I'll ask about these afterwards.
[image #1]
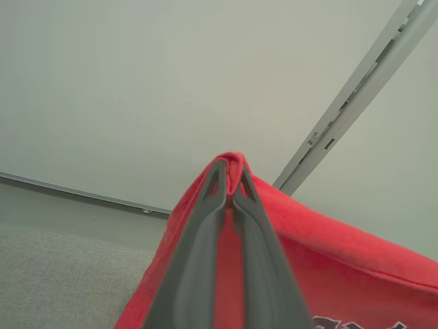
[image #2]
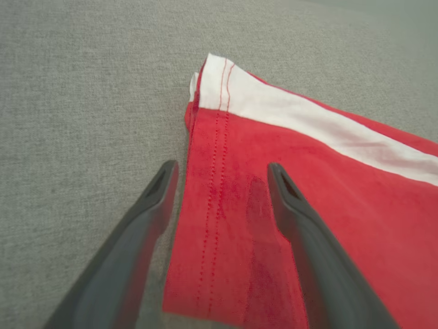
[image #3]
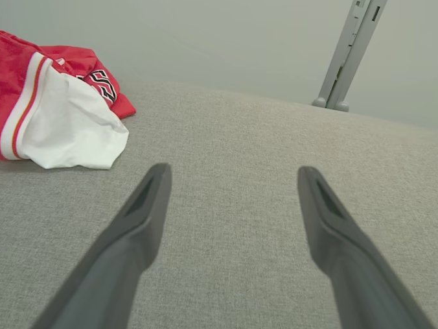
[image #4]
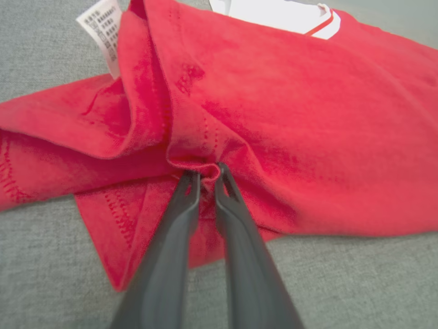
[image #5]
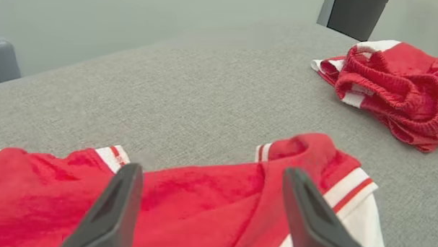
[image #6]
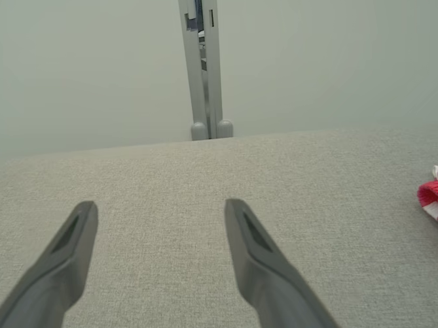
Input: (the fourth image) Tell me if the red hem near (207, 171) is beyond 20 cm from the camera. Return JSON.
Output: {"value": false}
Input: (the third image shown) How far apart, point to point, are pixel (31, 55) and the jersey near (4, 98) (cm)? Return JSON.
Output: {"value_cm": 5}
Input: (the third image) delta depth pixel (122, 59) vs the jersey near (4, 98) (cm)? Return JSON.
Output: {"value_cm": 56}
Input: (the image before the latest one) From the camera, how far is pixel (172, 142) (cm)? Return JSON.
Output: {"value_cm": 28}
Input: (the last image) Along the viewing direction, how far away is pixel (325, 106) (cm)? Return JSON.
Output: {"value_cm": 86}
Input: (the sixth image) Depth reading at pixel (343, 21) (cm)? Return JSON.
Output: {"value_cm": 76}
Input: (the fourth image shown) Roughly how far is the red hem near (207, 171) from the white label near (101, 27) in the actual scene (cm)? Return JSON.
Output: {"value_cm": 8}
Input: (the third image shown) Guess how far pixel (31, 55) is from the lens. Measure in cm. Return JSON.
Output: {"value_cm": 29}
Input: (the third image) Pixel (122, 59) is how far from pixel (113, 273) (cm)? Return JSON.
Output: {"value_cm": 87}
